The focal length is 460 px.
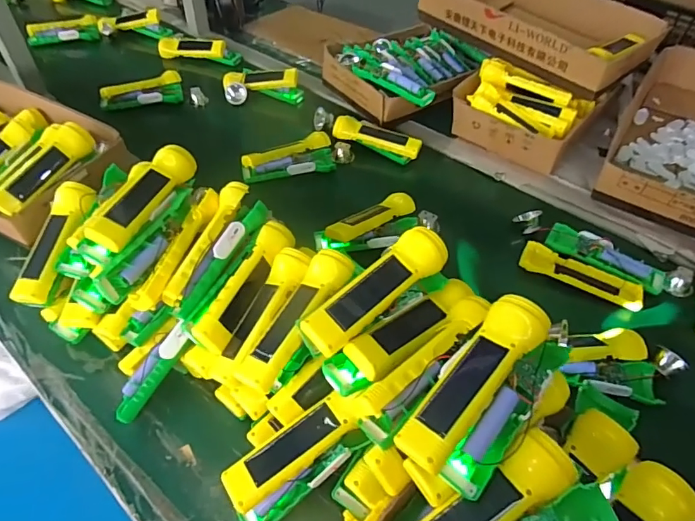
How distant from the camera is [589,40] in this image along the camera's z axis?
3.216 feet

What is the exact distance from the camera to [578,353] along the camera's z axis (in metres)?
0.571

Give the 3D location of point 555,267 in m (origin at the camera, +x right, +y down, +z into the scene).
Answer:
(0.311, 0.011, 0.705)

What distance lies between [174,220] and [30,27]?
1097 mm

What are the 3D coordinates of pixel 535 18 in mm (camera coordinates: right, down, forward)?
(420, -544, 1050)

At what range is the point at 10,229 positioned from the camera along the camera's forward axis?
668mm

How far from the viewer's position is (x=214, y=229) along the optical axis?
534 mm

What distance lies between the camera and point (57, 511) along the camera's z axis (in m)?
1.208

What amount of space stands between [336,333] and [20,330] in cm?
46.6

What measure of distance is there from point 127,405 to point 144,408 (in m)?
0.028

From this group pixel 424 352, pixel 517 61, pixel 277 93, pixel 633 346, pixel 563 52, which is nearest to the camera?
pixel 424 352

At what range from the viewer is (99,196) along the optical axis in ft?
1.959

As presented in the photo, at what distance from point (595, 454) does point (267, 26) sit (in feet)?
4.168

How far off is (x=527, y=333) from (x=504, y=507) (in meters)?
0.137

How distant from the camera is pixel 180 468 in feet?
1.602

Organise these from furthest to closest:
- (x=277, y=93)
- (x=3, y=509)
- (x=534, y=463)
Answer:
(x=3, y=509) → (x=277, y=93) → (x=534, y=463)

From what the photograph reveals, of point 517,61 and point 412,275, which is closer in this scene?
point 412,275

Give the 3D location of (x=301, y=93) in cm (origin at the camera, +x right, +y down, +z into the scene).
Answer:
(-10.4, -37.3, 102.8)

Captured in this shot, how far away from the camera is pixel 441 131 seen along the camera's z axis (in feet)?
3.090

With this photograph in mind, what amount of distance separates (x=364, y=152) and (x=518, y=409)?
61.4 centimetres

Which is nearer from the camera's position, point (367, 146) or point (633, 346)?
point (633, 346)

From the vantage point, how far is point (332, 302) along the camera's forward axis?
0.434 meters

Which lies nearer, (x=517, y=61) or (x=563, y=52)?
(x=563, y=52)
